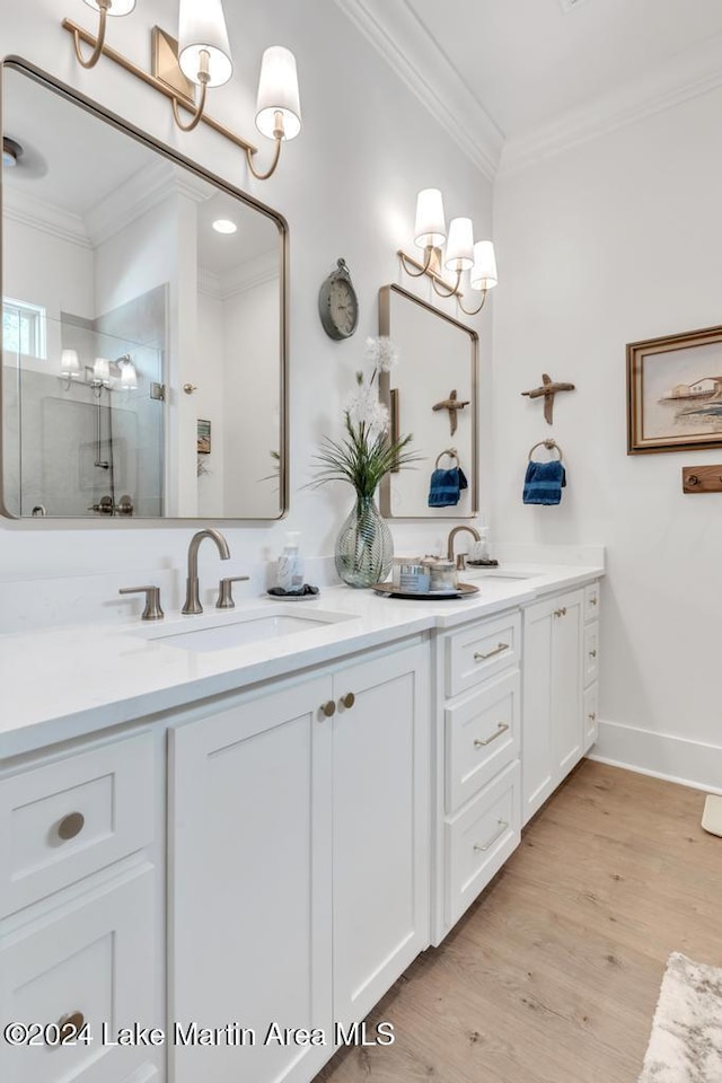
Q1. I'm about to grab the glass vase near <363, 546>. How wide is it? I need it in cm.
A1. 16.6 cm

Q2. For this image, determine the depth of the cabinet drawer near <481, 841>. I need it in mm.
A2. 1642 mm

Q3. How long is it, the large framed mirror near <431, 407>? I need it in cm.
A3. 83.5 cm

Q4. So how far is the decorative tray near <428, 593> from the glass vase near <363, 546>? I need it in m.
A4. 0.306 m

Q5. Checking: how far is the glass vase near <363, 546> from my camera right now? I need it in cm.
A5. 189.7 cm

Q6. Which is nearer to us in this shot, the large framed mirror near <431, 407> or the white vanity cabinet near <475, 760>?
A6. The white vanity cabinet

